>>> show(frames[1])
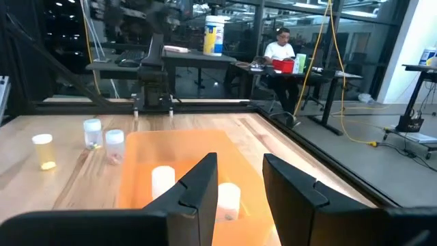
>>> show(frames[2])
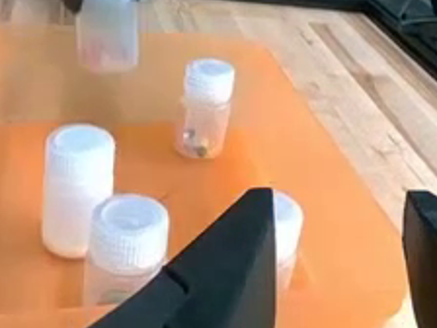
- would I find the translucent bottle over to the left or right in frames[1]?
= left
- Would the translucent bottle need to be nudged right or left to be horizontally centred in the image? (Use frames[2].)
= right
